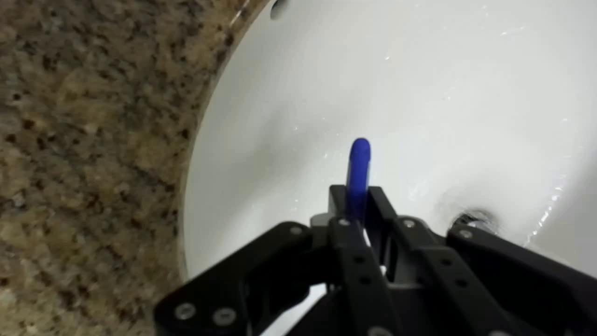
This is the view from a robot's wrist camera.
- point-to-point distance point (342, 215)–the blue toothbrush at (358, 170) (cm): 2.9
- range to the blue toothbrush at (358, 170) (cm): 15.4
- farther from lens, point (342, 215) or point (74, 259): point (74, 259)
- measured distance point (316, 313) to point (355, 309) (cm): 1.4
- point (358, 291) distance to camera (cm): 8.3
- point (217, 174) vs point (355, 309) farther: point (217, 174)
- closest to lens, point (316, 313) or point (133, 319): point (316, 313)
